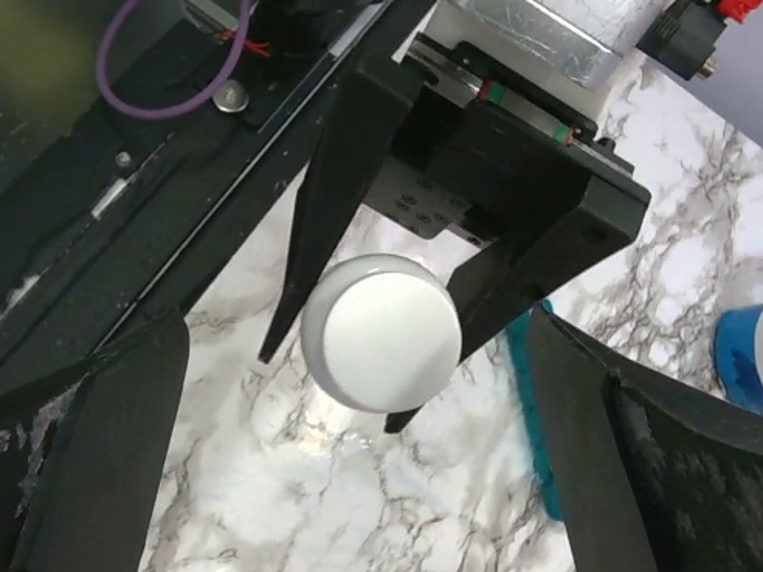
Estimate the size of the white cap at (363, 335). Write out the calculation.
Real size ≈ 4.5 cm
Edge pixels: (303, 341), (459, 326)
Size in the image = √((459 - 303)² + (341 - 326)²) = 157 px
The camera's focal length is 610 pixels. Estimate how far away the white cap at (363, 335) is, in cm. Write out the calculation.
Distance = focal length × real size / size in the image = 610 × 4.5 / 157 = 17.5 cm
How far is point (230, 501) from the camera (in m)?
0.42
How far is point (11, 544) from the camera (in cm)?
7.9
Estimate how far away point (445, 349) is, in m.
0.17
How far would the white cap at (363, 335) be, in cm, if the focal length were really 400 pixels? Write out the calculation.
Distance = focal length × real size / size in the image = 400 × 4.5 / 157 = 11.5 cm
